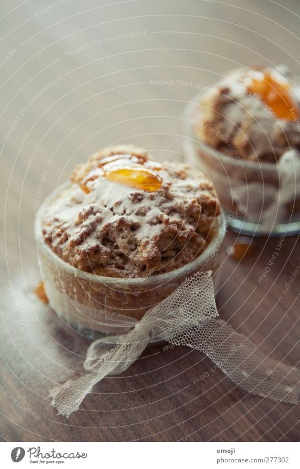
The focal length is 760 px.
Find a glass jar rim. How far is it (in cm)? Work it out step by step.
Location: (127, 280)
Endpoints: (38, 244), (214, 254)
Span in pixels = √((214 − 38)² + (254 − 244)²) = 176 px
Real span ≈ 7.8 cm
Depth = focal length × real span ÷ span in pixels = 760 × 7.8 ÷ 176 = 33.7 cm
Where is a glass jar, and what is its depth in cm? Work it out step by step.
Location: (113, 294)
Endpoints: (47, 294), (217, 272)
Span in pixels = √((217 − 47)² + (294 − 272)²) = 171 px
Real span ≈ 7.7 cm
Depth = focal length × real span ÷ span in pixels = 760 × 7.7 ÷ 171 = 34.2 cm
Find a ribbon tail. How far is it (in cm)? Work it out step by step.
Location: (100, 368)
Endpoints: (53, 406), (147, 328)
Span in pixels = √((147 − 53)² + (406 − 328)²) = 122 px
Real span ≈ 5.6 cm
Depth = focal length × real span ÷ span in pixels = 760 × 5.6 ÷ 122 = 34.9 cm
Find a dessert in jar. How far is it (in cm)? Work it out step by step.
Location: (125, 238)
Endpoints: (49, 299), (201, 173)
Span in pixels = √((201 − 49)² + (299 − 173)²) = 197 px
Real span ≈ 8.9 cm
Depth = focal length × real span ÷ span in pixels = 760 × 8.9 ÷ 197 = 34.3 cm
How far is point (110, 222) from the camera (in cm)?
33.6
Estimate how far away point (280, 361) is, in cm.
35.3
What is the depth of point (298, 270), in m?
0.398
